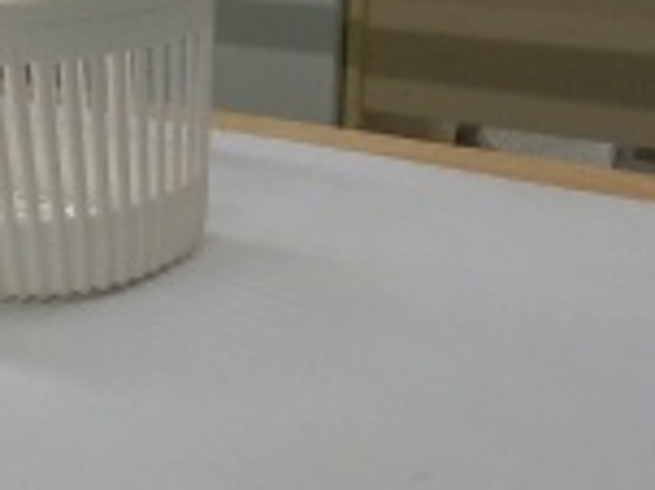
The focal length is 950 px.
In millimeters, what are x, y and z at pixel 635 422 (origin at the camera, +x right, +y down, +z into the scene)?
(80, 48, 263)

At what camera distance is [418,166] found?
454 mm

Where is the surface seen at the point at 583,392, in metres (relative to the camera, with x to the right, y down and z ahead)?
(0.070, 0.042, 0.277)

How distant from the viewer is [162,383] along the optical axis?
0.269 metres

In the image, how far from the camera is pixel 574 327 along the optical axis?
0.311 meters

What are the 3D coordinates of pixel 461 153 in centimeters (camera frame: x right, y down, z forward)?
(7.0, -4.8, 53.3)

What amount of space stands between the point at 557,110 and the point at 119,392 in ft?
4.289

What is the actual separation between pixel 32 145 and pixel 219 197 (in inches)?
5.15

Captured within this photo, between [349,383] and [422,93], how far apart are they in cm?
131.7

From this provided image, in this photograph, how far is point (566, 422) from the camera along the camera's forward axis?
261mm

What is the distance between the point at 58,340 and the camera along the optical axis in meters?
0.289

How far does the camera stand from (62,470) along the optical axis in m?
0.229

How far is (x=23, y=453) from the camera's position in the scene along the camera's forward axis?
234mm

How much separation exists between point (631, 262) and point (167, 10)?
188 mm

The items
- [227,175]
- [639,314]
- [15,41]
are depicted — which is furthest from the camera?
[227,175]

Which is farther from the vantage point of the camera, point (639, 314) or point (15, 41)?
point (639, 314)

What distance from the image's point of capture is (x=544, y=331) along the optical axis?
0.308 m

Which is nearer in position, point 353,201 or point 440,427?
point 440,427

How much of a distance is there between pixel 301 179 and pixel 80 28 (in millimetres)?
172

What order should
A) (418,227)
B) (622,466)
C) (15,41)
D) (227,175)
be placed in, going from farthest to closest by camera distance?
(227,175) > (418,227) > (15,41) > (622,466)

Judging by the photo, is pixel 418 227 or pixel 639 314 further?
pixel 418 227

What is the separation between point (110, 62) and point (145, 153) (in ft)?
0.115

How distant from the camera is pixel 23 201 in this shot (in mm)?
295
